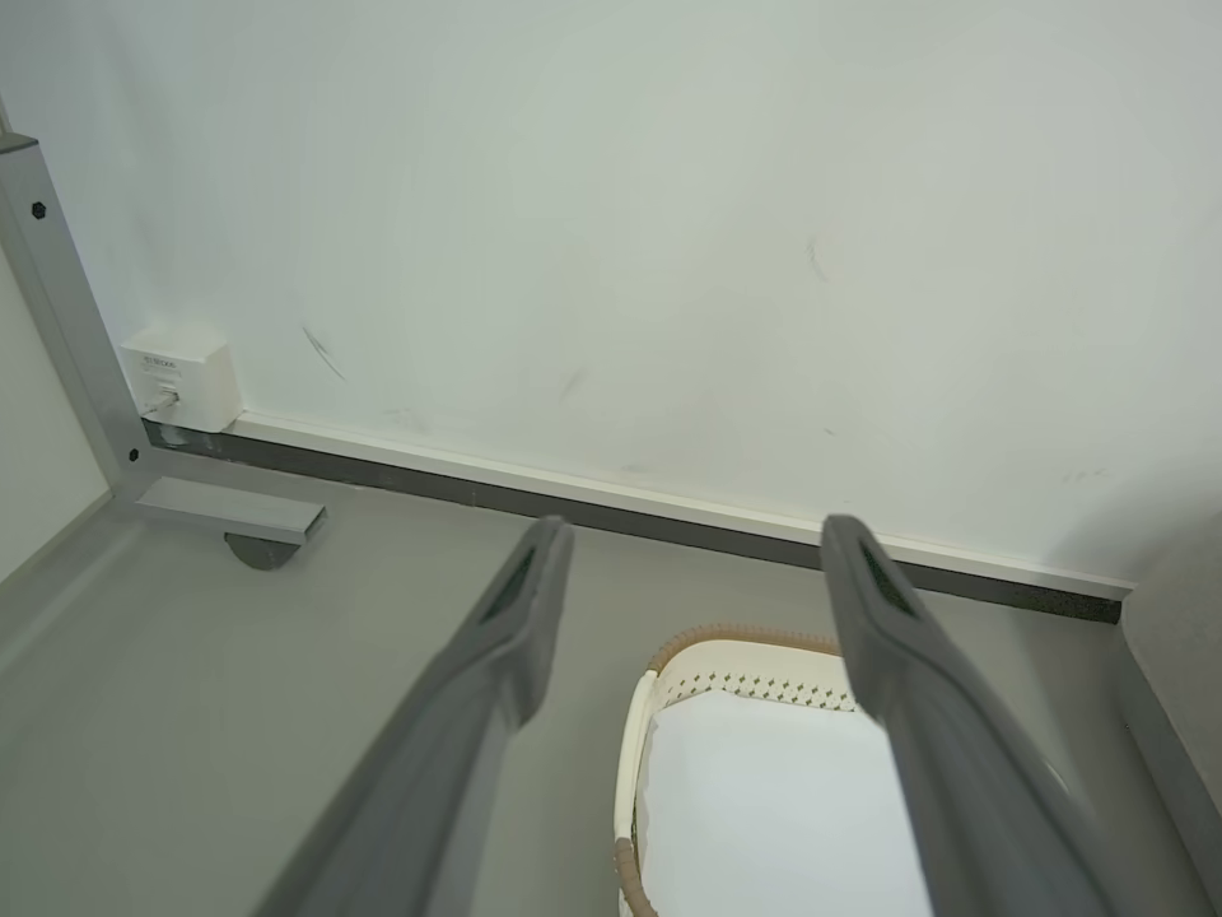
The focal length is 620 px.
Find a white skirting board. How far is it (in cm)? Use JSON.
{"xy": [630, 497], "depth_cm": 73.1}
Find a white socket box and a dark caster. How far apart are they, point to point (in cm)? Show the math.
White socket box: at (182, 376), depth ≈ 62.7 cm
Dark caster: at (261, 552), depth ≈ 62.0 cm
Offset in the image plane ≈ 20.2 cm
Depth offset = 62.7 − 62.0 = 0.7 cm
Distance = √(offset in the image plane² + depth offset²) = √(20.2² + 0.7²) = 20.2 cm
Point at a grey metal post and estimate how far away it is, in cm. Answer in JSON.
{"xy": [45, 280], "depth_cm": 44.6}
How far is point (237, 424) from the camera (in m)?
0.696
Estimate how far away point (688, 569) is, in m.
0.750
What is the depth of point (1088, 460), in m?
0.671
